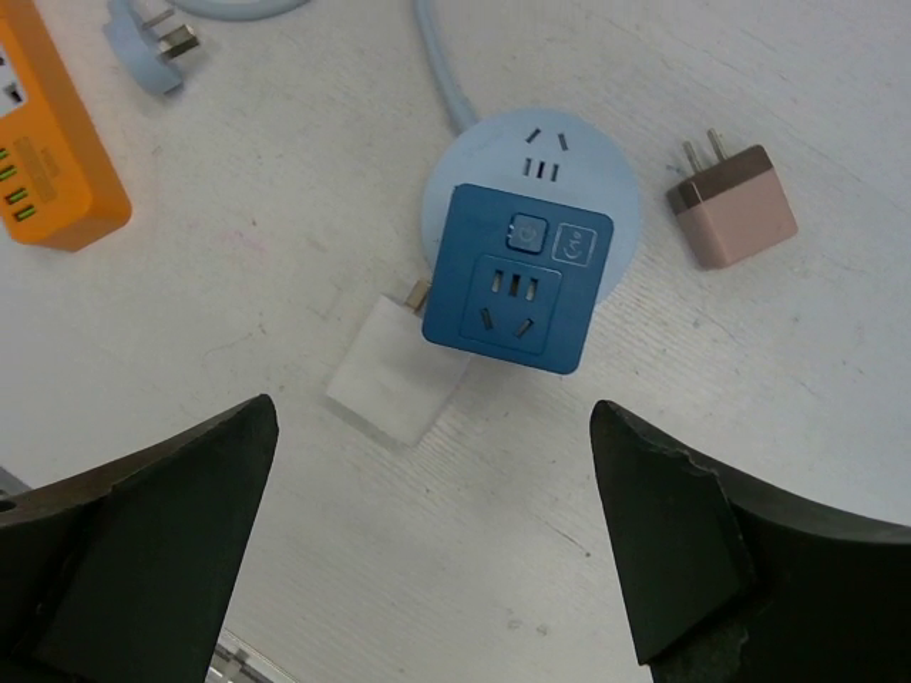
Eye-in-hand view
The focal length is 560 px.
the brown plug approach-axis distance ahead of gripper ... 0.125 meters.
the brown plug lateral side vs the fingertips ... Right.
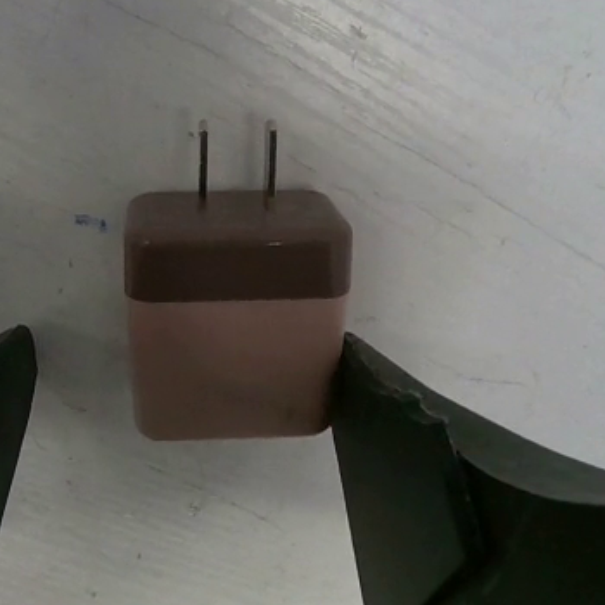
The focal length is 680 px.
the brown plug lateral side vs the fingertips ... Right.
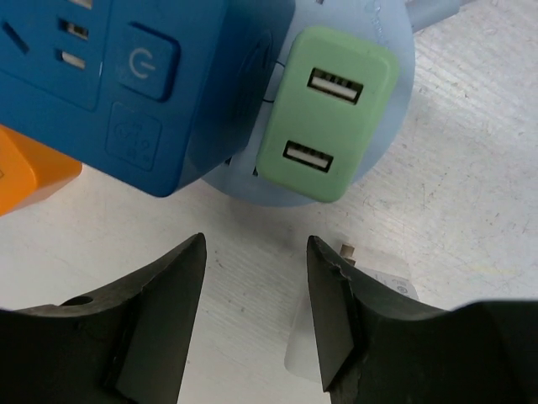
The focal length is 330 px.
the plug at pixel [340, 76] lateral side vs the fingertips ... Right.
